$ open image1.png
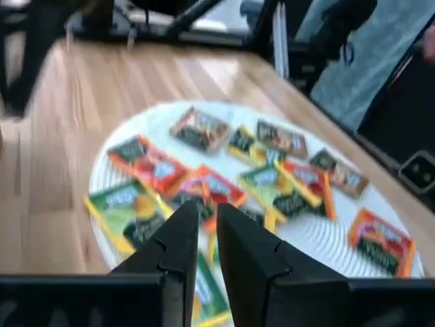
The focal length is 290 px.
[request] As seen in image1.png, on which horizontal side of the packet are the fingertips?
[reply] Left
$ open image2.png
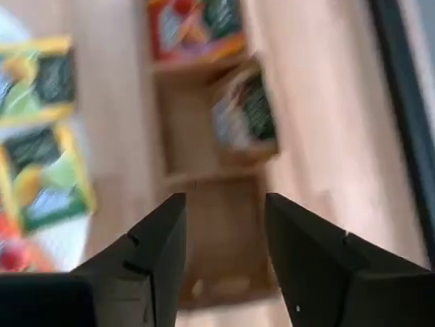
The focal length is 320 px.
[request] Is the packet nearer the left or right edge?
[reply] Left
